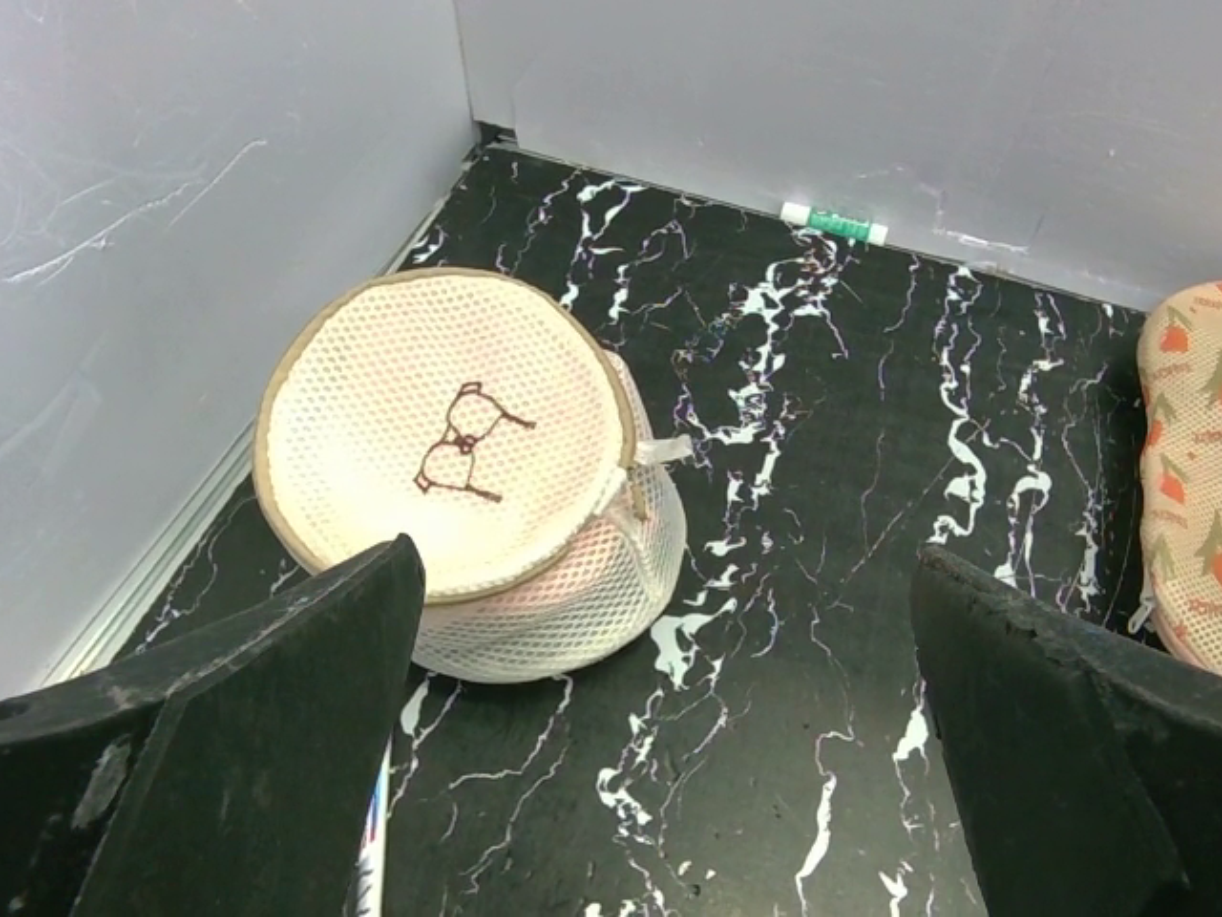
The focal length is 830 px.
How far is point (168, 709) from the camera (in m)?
0.078
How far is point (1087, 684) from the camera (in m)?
0.085
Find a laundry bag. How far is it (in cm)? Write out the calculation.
Position in the image: (453, 430)
Opposite edges: (308, 328), (649, 626)
Apparent size = sqrt((649 - 308)^2 + (626 - 328)^2) = 453 px
Real size: about 20.6 cm
Depth = focal length * real size / apparent size = 830 * 20.6 / 453 = 37.7 cm
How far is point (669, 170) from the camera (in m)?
0.636
